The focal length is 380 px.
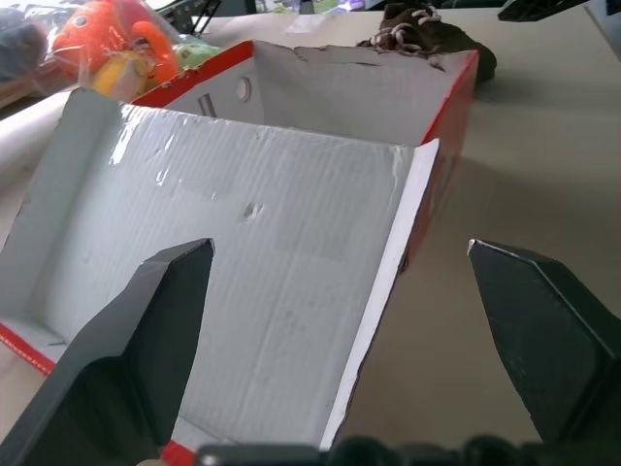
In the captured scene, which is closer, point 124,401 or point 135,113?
point 124,401

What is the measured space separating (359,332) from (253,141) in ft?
0.334

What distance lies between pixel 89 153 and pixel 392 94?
0.213 m

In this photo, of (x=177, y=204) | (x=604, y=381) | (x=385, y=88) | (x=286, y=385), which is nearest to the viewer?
(x=604, y=381)

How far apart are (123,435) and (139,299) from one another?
0.024 m

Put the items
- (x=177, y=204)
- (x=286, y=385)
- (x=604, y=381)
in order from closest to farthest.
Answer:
(x=604, y=381)
(x=286, y=385)
(x=177, y=204)

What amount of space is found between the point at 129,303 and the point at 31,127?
497 millimetres

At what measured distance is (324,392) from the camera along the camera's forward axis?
13.5cm

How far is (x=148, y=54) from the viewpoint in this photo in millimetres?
385

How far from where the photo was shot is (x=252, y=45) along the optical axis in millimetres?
329

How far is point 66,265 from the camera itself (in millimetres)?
203

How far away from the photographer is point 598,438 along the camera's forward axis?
64 millimetres

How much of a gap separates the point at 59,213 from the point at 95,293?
0.056 metres

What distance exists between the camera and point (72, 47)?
1.172ft

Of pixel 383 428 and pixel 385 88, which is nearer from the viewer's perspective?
pixel 383 428

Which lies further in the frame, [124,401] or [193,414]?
[193,414]

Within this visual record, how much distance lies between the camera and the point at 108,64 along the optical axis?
0.359 meters

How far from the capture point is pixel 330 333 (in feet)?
0.464

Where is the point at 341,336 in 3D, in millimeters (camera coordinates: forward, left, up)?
(140, -11, -38)

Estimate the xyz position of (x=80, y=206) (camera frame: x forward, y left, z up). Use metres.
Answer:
(0.211, 0.129, 0.015)

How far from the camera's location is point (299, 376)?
0.140m

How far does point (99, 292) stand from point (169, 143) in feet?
0.275

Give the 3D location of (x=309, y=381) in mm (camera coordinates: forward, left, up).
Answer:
(138, 1, -54)
